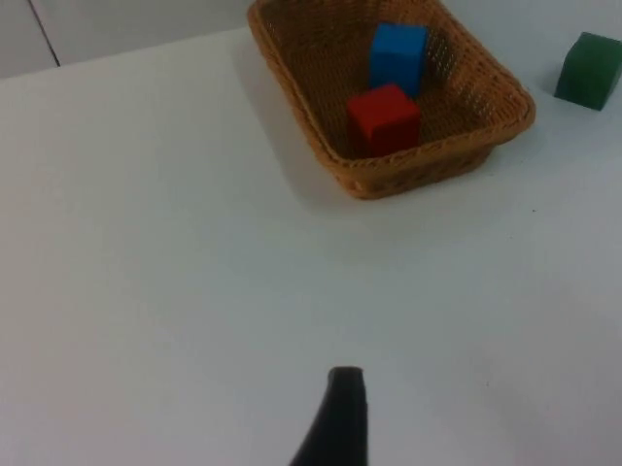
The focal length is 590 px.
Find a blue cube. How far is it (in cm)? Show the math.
Location: (398, 48)
Edges: (370, 53), (424, 62)
Size in the image = sqrt((424 - 370)**2 + (62 - 53)**2) = 55 px
Actual size ~ 5.3 cm
Depth = focal length * actual size / size in the image = 590 * 5.3 / 55 = 56.9 cm
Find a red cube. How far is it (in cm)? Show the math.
Location: (383, 116)
Edges: (349, 131), (419, 110)
Size in the image = sqrt((419 - 349)**2 + (131 - 110)**2) = 73 px
Actual size ~ 6.8 cm
Depth = focal length * actual size / size in the image = 590 * 6.8 / 73 = 55.0 cm
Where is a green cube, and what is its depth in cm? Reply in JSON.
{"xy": [593, 65], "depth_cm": 57.5}
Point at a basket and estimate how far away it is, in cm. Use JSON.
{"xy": [314, 43], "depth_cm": 68.3}
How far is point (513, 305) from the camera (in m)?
0.47
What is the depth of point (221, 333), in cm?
46.2
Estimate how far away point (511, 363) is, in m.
0.43
